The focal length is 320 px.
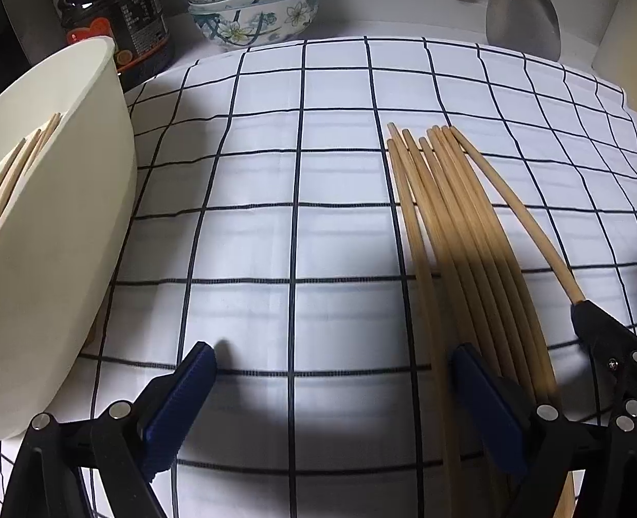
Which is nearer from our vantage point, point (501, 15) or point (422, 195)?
point (422, 195)

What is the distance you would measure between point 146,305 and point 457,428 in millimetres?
141

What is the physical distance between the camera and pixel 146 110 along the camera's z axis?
0.199 meters

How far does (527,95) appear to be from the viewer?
18.7 cm

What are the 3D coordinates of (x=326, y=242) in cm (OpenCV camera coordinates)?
(0.4, -0.7, 14.0)

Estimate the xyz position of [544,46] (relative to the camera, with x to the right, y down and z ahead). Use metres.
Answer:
(0.213, -0.206, 0.191)

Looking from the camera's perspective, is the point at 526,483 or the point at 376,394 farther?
the point at 376,394

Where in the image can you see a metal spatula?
[524, 14]

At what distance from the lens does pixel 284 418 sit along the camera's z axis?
10.6 centimetres

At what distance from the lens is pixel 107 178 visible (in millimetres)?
112

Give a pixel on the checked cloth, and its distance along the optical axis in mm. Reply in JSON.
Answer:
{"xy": [282, 173], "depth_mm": 160}

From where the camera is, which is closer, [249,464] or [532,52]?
[249,464]

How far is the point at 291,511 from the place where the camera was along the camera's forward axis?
88 millimetres

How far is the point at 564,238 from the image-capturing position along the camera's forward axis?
5.32 inches

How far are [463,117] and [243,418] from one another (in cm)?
21.2

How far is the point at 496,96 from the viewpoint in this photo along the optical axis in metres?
0.187

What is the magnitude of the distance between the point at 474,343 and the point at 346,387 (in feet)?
0.178

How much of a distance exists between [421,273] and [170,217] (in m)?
0.126

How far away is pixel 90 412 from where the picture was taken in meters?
0.104

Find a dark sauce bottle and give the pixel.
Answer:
(112, 3)

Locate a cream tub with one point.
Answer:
[35,250]
